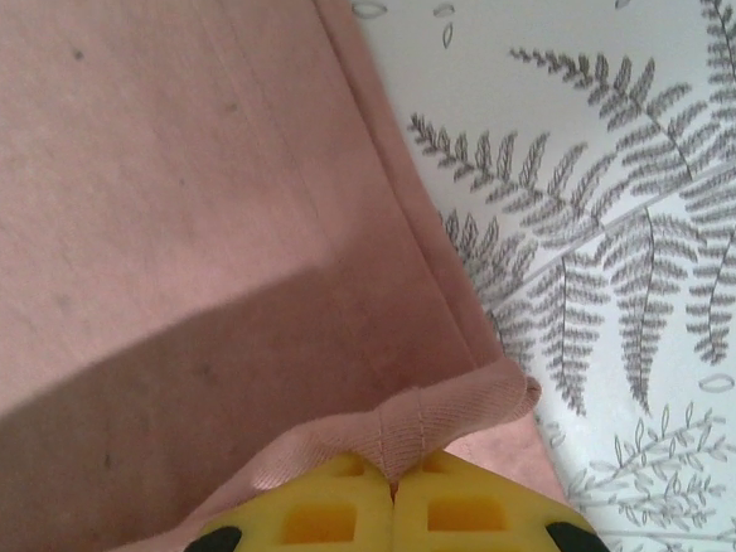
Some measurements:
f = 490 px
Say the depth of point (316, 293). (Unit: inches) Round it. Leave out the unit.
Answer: 5
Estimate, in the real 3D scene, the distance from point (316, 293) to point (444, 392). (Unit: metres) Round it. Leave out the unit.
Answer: 0.05
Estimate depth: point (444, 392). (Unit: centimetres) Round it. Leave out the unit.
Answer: 10
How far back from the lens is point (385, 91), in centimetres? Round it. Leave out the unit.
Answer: 12
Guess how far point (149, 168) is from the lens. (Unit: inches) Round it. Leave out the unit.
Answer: 5
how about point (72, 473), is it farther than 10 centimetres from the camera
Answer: yes
